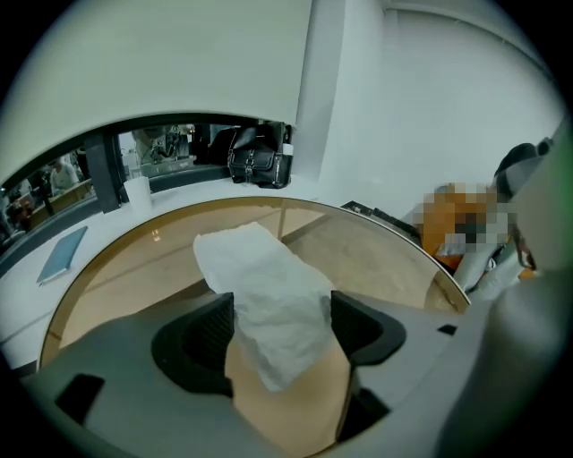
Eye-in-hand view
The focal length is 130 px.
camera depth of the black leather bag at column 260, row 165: 0.502 meters
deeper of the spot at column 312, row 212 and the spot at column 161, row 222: the spot at column 312, row 212
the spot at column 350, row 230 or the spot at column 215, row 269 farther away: the spot at column 350, row 230
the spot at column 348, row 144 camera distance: 0.809 meters
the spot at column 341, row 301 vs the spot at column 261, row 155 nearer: the spot at column 341, row 301
